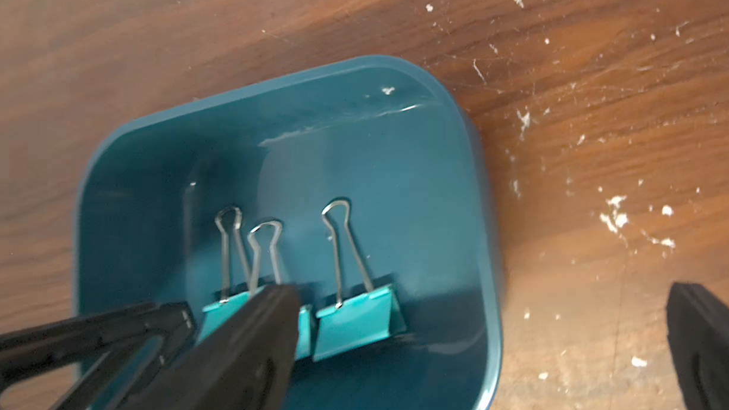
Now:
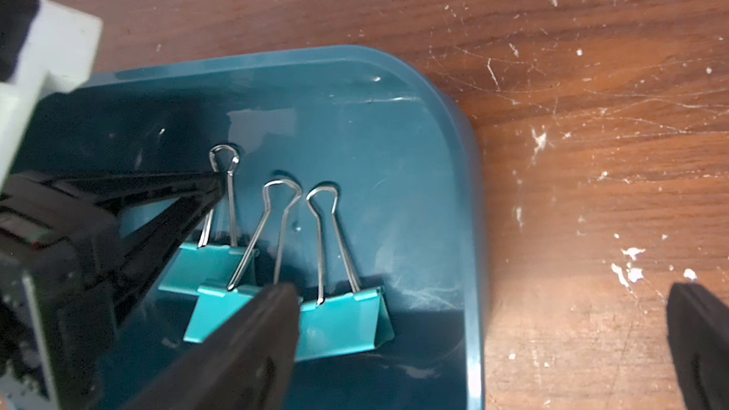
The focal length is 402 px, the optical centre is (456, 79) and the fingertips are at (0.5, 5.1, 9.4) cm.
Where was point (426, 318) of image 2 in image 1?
[446, 298]
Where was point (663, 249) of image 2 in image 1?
[641, 193]
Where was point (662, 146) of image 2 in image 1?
[626, 106]
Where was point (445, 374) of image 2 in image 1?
[470, 345]
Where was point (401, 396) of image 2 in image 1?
[430, 372]
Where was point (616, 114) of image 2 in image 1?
[584, 86]
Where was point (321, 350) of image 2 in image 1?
[337, 347]
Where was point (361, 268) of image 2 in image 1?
[373, 271]
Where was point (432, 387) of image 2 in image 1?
[459, 358]
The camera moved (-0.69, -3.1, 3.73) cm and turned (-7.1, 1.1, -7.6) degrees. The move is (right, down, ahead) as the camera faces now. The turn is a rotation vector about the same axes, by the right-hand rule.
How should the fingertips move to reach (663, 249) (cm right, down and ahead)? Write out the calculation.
In image 1: (641, 193)
Lens distortion: small
With the camera's turn undone = (641, 193) rotated by (7.1, -1.1, 7.6) degrees = (614, 162)
Shift in y = 162 − 249 = -87 px
Pixels from centre = 162 − 79 = 83 px
Depth = (focal length × move down − pixels from centre × move ahead) / shift = (402 × (-3.1) − 83 × 3.73) / (-87) = (-1246.2 − 309.59) / (-87) = -1555.79 / (-87) = 17.9 cm
Right of the camera ≈ 9.2 cm
Down from the camera ≈ 7.1 cm
From the fingertips = (right, down, depth) − fingertips = (9.2, 7.1, 17.9) − (0.5, 5.1, 9.4) = (8.7, 2.0, 8.5) cm
Is that point where the fingertips would close? no
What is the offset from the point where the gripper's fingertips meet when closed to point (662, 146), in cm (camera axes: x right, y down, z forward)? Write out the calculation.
In image 1: (626, 106)
Lens distortion: small
With the camera's turn undone = (626, 106) rotated by (7.1, -1.1, 7.6) degrees = (615, 78)
Shift in y = 78 − 146 = -68 px
Pixels from centre = 78 − 79 = -1 px
Depth = (focal length × move down − pixels from centre × move ahead) / shift = (402 × (-3.1) − (-1) × 3.73) / (-68) = (-1246.2 − (-3.73)) / (-68) = -1242.47 / (-68) = 18.3 cm
Right of the camera ≈ 9.3 cm
Down from the camera ≈ 2.9 cm
From the fingertips = (right, down, depth) − fingertips = (9.3, 2.9, 18.3) − (0.5, 5.1, 9.4) = (8.8, -2.2, 8.9) cm
Is that point where the fingertips would close? no
